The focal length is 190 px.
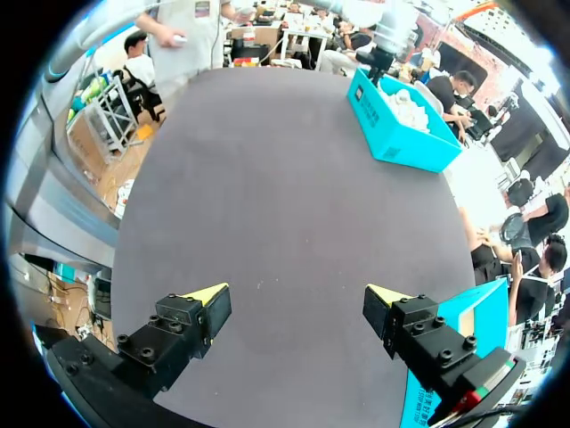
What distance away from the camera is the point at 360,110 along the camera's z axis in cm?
52.1

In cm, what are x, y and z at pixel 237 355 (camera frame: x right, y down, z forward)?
(-10.3, 23.1, 24.6)

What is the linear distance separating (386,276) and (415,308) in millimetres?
315

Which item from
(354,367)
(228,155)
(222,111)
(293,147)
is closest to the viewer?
(354,367)

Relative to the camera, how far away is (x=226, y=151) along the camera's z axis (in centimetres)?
41.0

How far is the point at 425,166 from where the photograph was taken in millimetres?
487

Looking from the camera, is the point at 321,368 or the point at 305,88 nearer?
the point at 321,368

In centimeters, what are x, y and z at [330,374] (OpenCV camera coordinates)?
(6.0, 28.0, 25.1)

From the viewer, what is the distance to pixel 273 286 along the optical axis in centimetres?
30.7

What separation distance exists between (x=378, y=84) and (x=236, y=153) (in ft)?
1.686

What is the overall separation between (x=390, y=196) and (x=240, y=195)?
1.167 ft

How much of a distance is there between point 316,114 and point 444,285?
2.021 ft

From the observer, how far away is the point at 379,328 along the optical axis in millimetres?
85

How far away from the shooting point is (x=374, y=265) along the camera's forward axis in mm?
350

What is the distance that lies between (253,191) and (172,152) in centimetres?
26.6

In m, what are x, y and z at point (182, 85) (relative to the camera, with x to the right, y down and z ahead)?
(-0.548, -0.634, 0.587)

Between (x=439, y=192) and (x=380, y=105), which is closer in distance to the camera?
(x=380, y=105)

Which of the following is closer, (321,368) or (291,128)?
(321,368)

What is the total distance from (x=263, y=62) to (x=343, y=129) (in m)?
2.123

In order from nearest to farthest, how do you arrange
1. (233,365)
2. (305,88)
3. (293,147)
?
(233,365)
(293,147)
(305,88)

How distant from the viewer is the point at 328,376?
24.8cm

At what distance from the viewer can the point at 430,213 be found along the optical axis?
1.424ft

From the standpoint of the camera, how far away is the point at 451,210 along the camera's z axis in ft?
1.509
